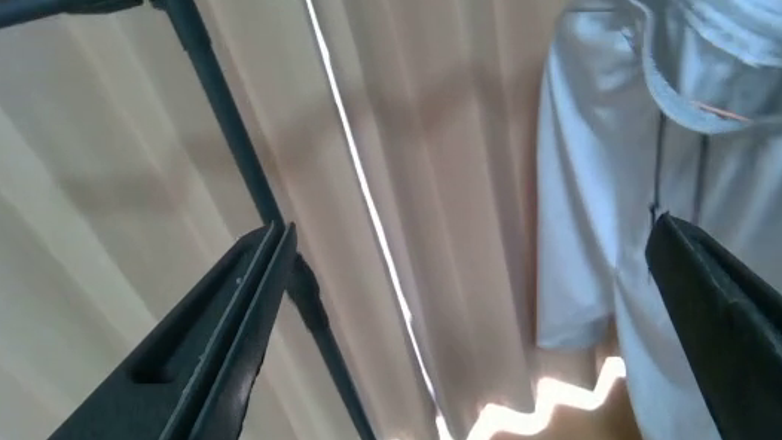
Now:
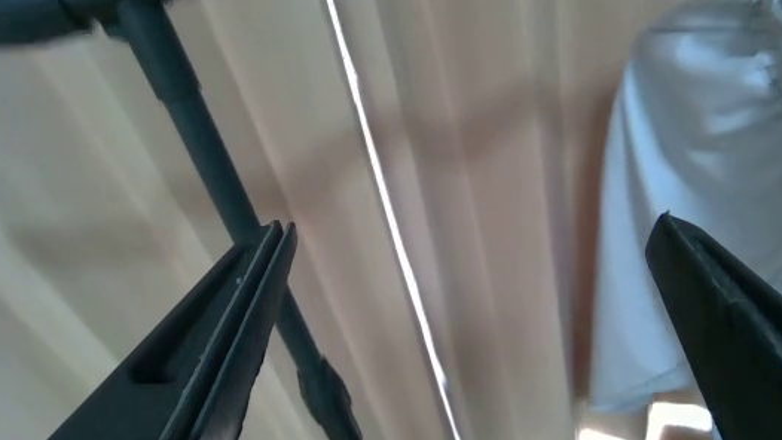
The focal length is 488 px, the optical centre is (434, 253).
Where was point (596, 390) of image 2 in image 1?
[540, 325]
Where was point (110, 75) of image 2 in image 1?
[133, 31]
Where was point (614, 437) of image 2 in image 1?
[569, 385]
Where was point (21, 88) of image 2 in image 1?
[64, 40]
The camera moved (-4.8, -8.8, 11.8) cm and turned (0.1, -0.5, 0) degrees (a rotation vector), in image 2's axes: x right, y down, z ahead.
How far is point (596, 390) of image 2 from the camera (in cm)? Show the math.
Match in image 1: (540, 325)
Lens distortion: small
With the camera's turn undone = (540, 325) rotated by (-0.1, 0.5, 0) degrees = (544, 326)
Shift in y = 326 - 390 = -64 px
Pixels from centre = 326 - 253 = 73 px
Depth = (focal length × move down - pixels from centre × move ahead) / shift = (488 × (-8.8) - 73 × 11.8) / (-64) = (-4294.4 - 861.4) / (-64) = -5155.8 / (-64) = 80.6 cm
